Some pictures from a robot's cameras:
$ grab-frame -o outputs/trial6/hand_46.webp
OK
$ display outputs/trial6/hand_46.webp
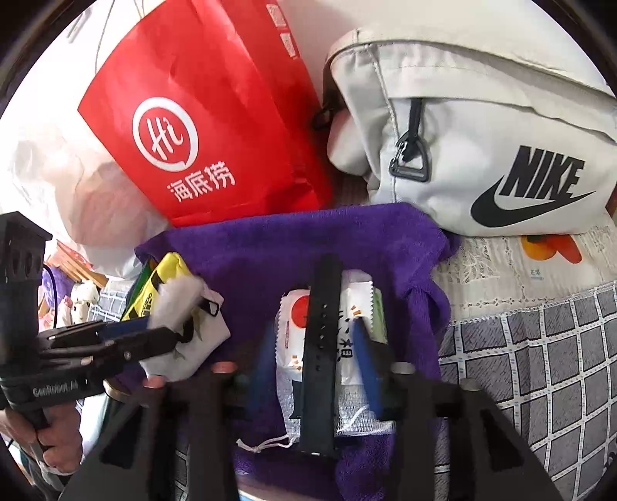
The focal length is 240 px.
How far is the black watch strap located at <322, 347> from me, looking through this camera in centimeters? 13.0
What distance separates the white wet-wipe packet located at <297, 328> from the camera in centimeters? 14.4
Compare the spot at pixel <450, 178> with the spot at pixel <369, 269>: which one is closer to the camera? spot at pixel <450, 178>
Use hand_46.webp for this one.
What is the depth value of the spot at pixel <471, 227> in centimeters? 16.6
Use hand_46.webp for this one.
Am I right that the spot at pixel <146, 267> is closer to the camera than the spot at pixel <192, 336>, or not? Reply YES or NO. NO.
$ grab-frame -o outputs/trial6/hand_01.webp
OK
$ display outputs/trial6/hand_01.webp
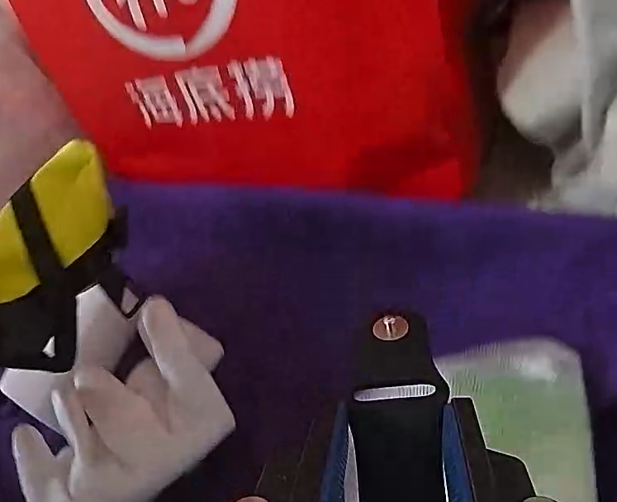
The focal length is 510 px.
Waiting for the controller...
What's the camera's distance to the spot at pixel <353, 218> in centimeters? 23.3
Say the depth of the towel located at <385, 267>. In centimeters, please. 23.3
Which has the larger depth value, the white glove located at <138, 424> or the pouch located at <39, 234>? white glove
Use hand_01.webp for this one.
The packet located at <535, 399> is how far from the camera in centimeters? 14.2
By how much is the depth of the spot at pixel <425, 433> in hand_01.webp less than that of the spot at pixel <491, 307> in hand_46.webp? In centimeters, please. 2.7
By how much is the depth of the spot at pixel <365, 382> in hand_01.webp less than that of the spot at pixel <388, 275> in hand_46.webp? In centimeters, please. 4.2
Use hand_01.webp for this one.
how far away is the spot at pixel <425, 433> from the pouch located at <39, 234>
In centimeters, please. 14.0
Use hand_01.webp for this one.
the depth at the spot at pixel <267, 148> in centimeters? 24.0
